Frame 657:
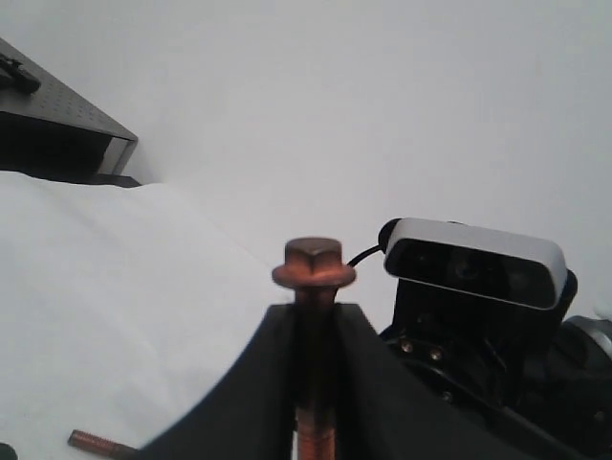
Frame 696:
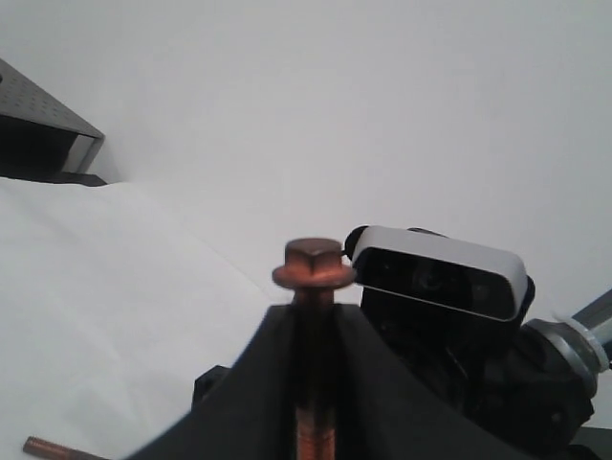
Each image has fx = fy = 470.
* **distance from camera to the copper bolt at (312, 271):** 10.3 centimetres
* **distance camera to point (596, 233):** 65.7 centimetres
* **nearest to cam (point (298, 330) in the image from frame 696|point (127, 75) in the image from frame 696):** point (298, 330) in the image from frame 696
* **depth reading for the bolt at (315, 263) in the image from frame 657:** 10.2 centimetres
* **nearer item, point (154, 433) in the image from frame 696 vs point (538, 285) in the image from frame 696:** point (154, 433) in the image from frame 696
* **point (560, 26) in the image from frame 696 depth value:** 66.6 centimetres
